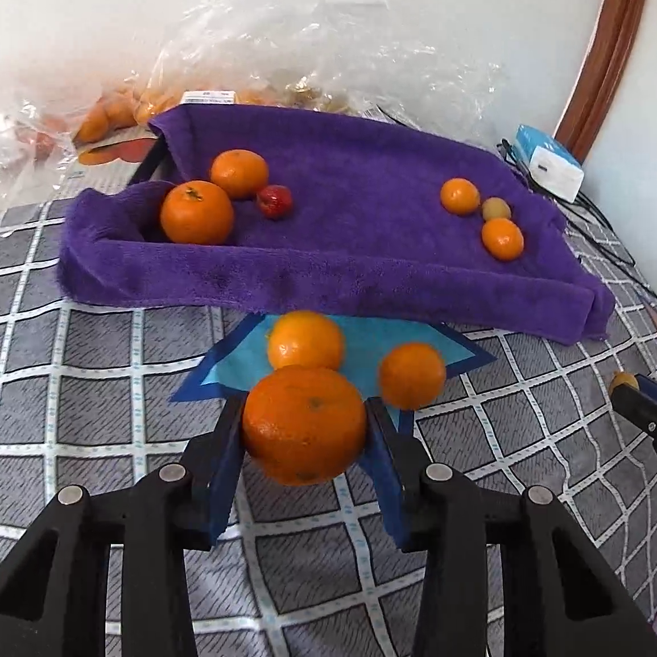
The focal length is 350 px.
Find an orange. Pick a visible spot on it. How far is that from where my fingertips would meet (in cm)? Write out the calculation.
Where the fingertips would meet: pixel (304, 407), depth ~ 13.1 cm
Orange: pixel (305, 418), depth ~ 9.6 cm
Ahead = object depth - fingertip depth = 9.6 - 13.1 = -3.5 cm
Right of the fingertips ~ 0.0 cm
Down from the fingertips ~ -0.6 cm
Distance = sqrt(ahead**2 + right**2 + down**2) = sqrt((-3.5)**2 + 0.0**2 + (-0.6)**2) = 3.6 cm
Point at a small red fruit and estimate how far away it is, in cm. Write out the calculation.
Location: (273, 200)
Edge pixels: (260, 209), (291, 193)
Size in the image = sqrt((291 - 260)**2 + (209 - 193)**2) = 35 px
Physical size ~ 2.2 cm
Distance from the camera = focal length * physical size / size in the image = 350 * 2.2 / 35 = 22.0 cm
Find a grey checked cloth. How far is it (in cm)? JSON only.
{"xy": [83, 390], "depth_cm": 13.7}
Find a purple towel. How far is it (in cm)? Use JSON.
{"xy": [368, 241], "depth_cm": 22.5}
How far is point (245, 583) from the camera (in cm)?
9.8
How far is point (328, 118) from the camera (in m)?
0.288
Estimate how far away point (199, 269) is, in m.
0.155
